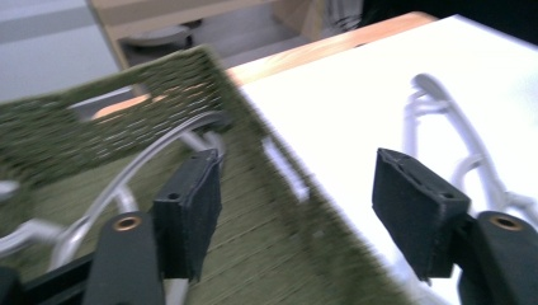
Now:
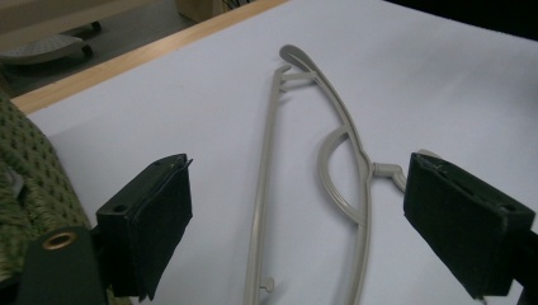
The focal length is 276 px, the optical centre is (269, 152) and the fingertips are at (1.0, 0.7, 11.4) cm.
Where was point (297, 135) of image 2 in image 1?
[431, 155]
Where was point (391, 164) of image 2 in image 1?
[524, 196]
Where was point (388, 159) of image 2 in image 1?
[522, 191]
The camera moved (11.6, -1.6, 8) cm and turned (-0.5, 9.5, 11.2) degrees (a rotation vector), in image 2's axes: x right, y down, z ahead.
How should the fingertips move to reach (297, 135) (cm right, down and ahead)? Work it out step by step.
In image 1: (431, 155)
Lens distortion: small
With the camera's turn undone = (431, 155) rotated by (0.5, -9.5, -11.2) degrees = (372, 128)
Parallax in x = 372 − 297 = 75 px
Pixels from centre = 372 − 269 = 103 px
Depth = (focal length × move right − pixels from centre × move ahead) / parallax = (276 × 11.6 − 103 × 8) / 75 = (3201.6 − 824) / 75 = 2377.6 / 75 = 31.7 cm
Right of the camera = (x − centre x) × depth / focal length = (297 − 269) × 31.7 / 276 = 3.2 cm
Down from the camera = (y − centre y) × depth / focal length = (135 − 152) × 31.7 / 276 = -2.0 cm
From the fingertips = (right, down, depth) − fingertips = (3.2, -2.0, 31.7) − (1.0, 0.7, 11.4) = (2.2, -2.7, 20.3) cm
Is that point where the fingertips would close? no
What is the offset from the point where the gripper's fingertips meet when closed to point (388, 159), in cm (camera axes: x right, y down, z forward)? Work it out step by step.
In image 1: (522, 191)
Lens distortion: small
With the camera's turn undone = (522, 191) rotated by (0.5, -9.5, -11.2) degrees = (450, 144)
Parallax in x = 450 − 388 = 62 px
Pixels from centre = 450 − 269 = 181 px
Depth = (focal length × move right − pixels from centre × move ahead) / parallax = (276 × 11.6 − 181 × 8) / 62 = (3201.6 − 1448) / 62 = 1753.6 / 62 = 28.3 cm
Right of the camera = (x − centre x) × depth / focal length = (388 − 269) × 28.3 / 276 = 12.2 cm
Down from the camera = (y − centre y) × depth / focal length = (159 − 152) × 28.3 / 276 = 0.7 cm
From the fingertips = (right, down, depth) − fingertips = (12.2, 0.7, 28.3) − (1.0, 0.7, 11.4) = (11.2, 0.0, 16.9) cm
Is that point where the fingertips would close? no
